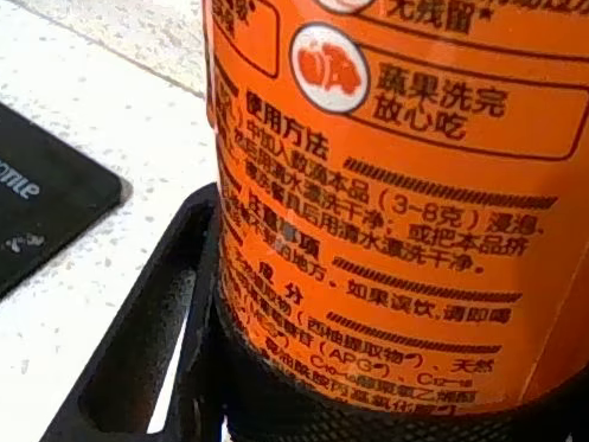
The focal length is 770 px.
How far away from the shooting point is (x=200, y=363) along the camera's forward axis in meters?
0.09

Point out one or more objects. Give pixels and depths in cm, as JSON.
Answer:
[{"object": "orange detergent bottle", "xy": [456, 103], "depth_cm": 5.3}]

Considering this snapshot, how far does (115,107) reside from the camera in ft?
1.06

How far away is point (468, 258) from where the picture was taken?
0.06 metres

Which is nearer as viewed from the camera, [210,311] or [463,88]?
[463,88]

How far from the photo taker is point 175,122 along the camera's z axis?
312mm

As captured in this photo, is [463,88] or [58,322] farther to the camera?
[58,322]

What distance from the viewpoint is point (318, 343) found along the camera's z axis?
0.234 feet

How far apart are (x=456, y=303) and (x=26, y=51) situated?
34.1cm

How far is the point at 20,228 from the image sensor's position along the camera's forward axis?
0.902 ft

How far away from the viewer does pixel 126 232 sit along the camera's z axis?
272 millimetres

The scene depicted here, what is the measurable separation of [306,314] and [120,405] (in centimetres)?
2.3

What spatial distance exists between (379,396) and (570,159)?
0.097ft

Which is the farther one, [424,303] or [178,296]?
[178,296]

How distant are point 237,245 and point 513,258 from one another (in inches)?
1.07

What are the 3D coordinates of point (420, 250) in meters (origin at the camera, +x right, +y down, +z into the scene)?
(0.010, 0.002, 0.061)

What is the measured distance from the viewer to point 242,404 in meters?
0.09

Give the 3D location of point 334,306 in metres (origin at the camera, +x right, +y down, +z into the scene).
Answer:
(0.004, 0.008, 0.068)
